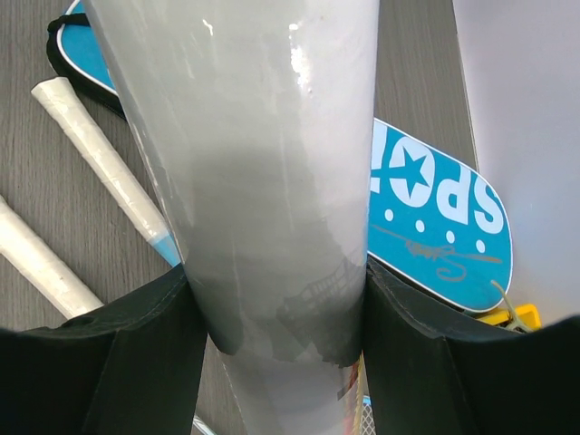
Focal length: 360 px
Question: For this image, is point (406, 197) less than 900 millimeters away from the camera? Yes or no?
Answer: yes

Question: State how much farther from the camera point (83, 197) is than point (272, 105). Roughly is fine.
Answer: approx. 249 millimeters

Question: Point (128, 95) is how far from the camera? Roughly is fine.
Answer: approx. 68 millimeters

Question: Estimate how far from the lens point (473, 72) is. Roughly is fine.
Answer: approx. 667 millimeters

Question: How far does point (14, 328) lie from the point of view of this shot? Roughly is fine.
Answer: approx. 275 millimeters

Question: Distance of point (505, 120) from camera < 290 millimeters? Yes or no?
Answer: no

